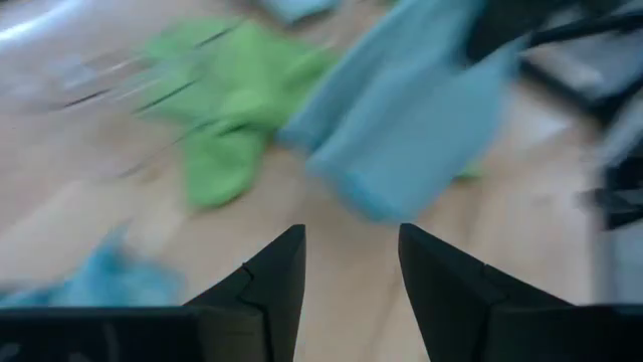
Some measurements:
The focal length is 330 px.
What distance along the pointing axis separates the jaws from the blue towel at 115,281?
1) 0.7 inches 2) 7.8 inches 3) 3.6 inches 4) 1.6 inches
3
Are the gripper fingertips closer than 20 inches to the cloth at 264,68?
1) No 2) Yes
2
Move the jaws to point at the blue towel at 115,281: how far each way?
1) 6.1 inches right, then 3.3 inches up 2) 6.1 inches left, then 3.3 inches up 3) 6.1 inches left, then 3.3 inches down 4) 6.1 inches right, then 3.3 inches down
3
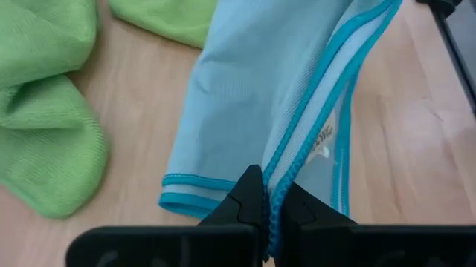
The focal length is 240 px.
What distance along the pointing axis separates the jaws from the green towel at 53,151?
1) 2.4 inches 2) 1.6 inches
2
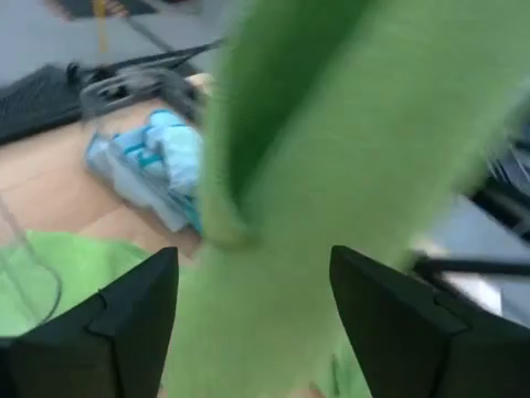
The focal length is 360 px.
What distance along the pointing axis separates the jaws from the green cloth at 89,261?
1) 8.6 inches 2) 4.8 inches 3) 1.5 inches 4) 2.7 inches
1
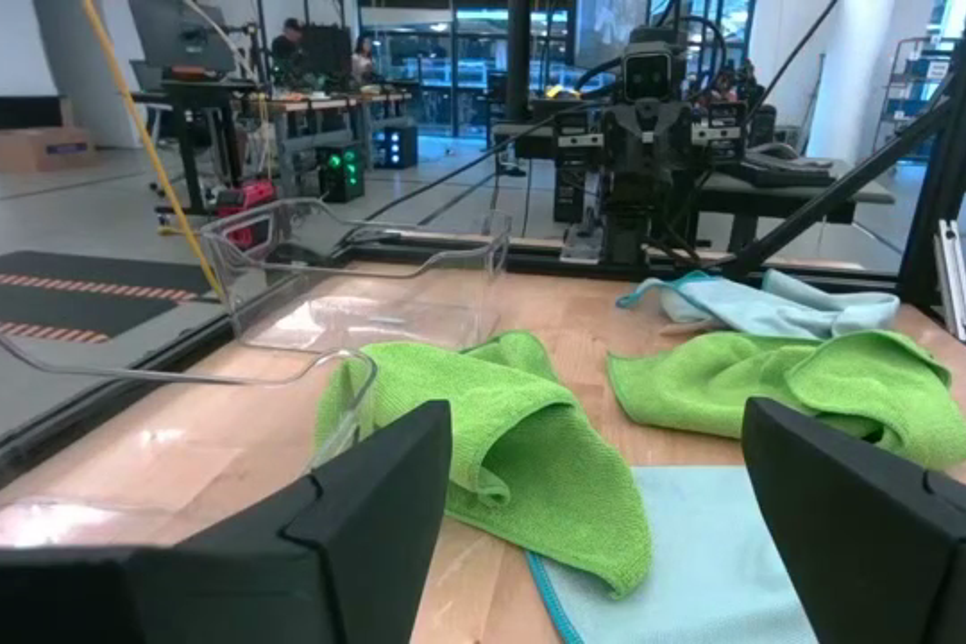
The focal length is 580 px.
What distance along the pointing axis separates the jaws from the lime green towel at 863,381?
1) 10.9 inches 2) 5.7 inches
1
